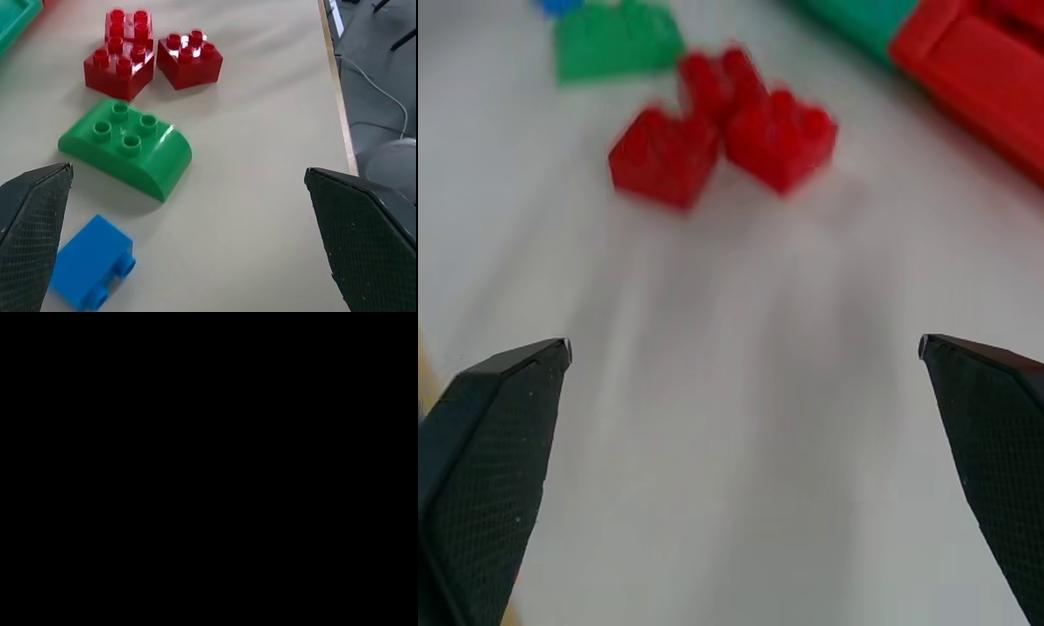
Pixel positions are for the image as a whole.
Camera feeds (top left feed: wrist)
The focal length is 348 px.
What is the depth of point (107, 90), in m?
0.210
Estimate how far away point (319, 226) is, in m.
0.095
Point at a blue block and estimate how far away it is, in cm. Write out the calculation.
Pixel: (91, 274)
Endpoints: (63, 297), (120, 231)
Span in pixels = √((120 - 63)² + (297 - 231)²) = 87 px
Real span ≈ 3.1 cm
Depth = focal length · real span / span in pixels = 348 · 3.1 / 87 = 12.4 cm
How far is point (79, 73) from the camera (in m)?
0.223
